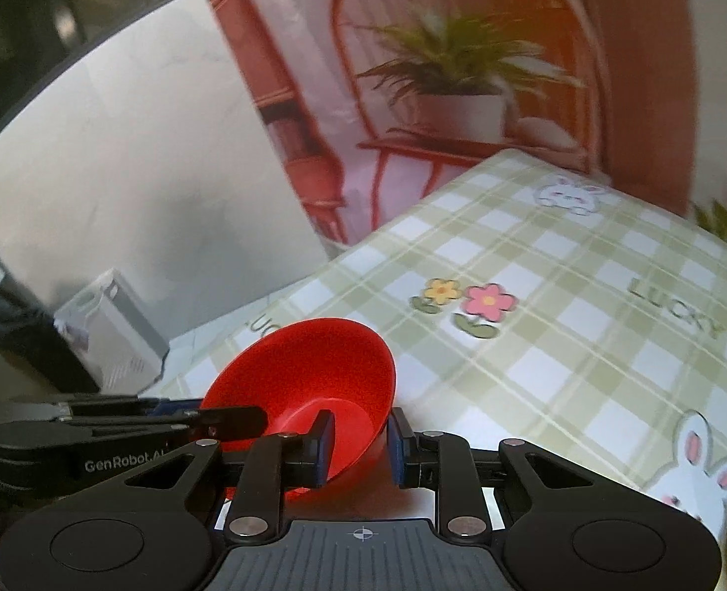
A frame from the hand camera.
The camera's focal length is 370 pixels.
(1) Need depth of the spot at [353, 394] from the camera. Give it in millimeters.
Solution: 199
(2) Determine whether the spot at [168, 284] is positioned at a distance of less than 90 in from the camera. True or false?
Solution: true
